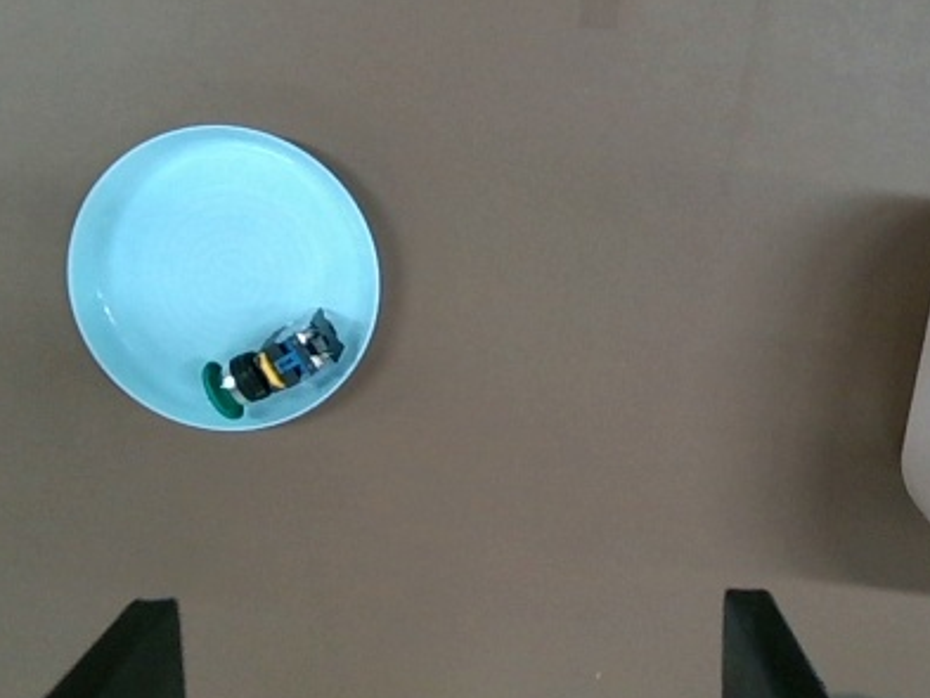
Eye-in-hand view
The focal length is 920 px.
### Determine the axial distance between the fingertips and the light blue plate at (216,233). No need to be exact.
It's 39 cm.

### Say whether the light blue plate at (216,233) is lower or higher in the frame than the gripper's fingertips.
The light blue plate at (216,233) is higher in the frame.

